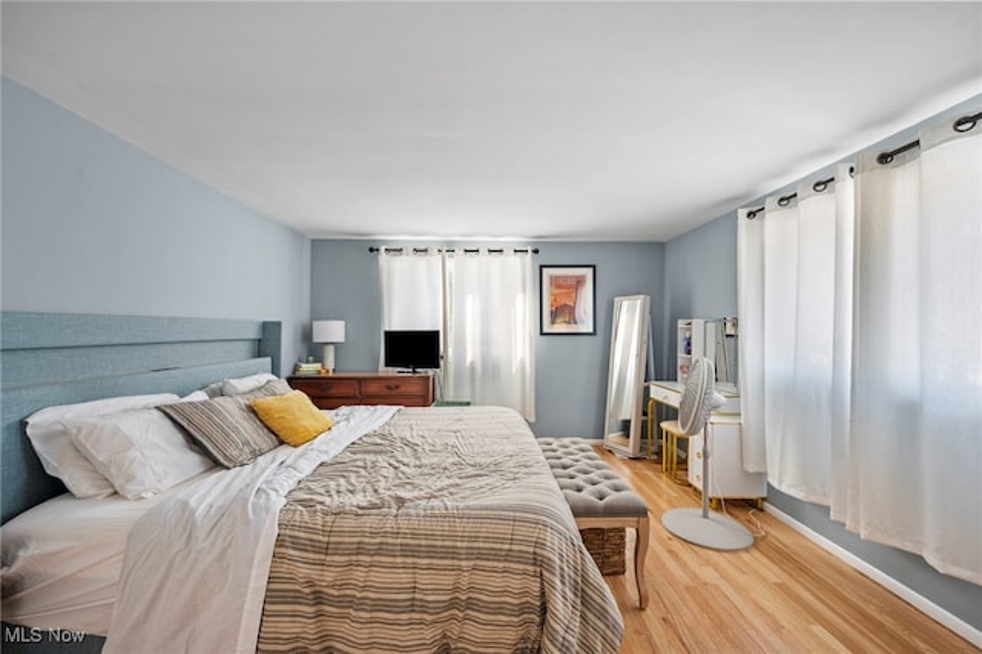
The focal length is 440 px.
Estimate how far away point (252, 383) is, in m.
3.01
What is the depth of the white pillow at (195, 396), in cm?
256.3
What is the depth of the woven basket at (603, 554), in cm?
245.7
